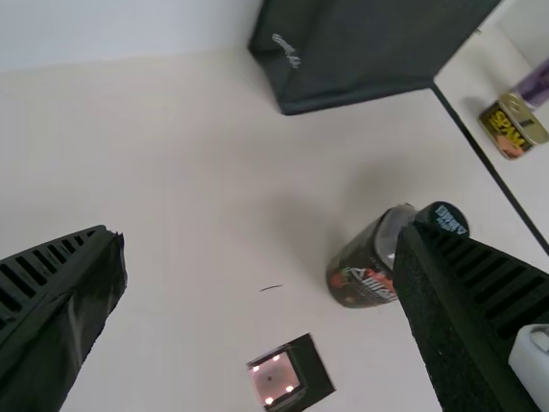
Which object has the greater depth, the spot at x=192, y=25 or the spot at x=27, y=364? Answer in JSON.
=> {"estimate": "spot at x=192, y=25"}
What's the distance between the spot at x=27, y=364 and the spot at x=445, y=339? Measure in inches. Roughly is fine. Answer in JSON.
=> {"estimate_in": 3}
Tell me the distance from the camera to the spot at x=445, y=339. Measure in inches. Roughly is fine. Answer in JSON.
=> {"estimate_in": 3}
Is the spot at x=247, y=108 further back in the scene than the spot at x=186, y=304? Answer in JSON.
=> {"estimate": true}
How far into the scene is the spot at x=185, y=49, counting from the camera? Measure in inches. Roughly is fine. Answer in JSON.
=> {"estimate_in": 19}
